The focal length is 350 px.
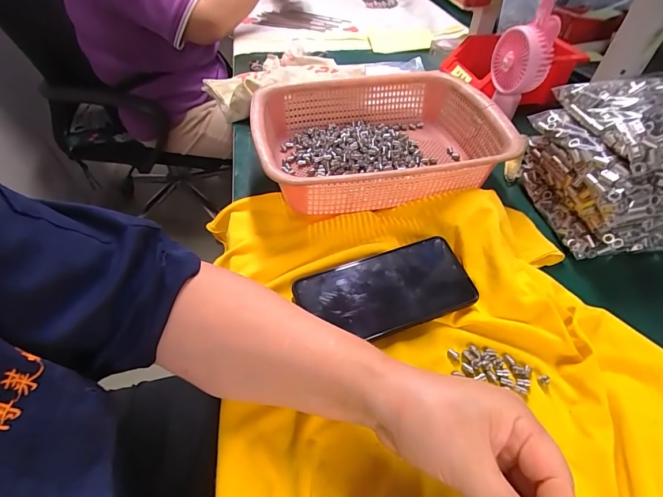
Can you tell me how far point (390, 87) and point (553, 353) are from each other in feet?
1.271

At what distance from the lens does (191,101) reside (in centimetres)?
95.8

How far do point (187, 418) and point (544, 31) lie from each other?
24.05 inches

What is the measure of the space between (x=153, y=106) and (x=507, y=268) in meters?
0.940

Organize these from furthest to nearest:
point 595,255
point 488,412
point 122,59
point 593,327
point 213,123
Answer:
point 213,123
point 122,59
point 595,255
point 593,327
point 488,412

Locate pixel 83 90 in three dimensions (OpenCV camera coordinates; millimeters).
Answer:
(-632, -402, 888)

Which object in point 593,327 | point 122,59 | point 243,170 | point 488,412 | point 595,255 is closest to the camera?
point 488,412

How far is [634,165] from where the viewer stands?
0.300 meters

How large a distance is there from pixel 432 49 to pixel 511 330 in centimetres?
56.1

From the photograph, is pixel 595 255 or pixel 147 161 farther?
pixel 147 161

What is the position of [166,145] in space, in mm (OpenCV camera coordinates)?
(-481, -299, 1014)

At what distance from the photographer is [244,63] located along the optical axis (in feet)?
2.377

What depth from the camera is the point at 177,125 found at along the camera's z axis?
0.986 meters

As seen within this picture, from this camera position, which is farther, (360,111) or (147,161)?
(147,161)

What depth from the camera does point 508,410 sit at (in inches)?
7.33

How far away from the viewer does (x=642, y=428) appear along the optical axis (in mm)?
263

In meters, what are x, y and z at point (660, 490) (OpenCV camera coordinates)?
(0.225, 0.166, 0.239)

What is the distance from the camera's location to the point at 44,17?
791 millimetres

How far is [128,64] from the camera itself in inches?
33.72

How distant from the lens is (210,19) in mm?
724

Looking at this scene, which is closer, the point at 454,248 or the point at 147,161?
the point at 454,248

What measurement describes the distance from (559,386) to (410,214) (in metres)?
0.211

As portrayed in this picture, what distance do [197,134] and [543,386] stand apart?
1016mm
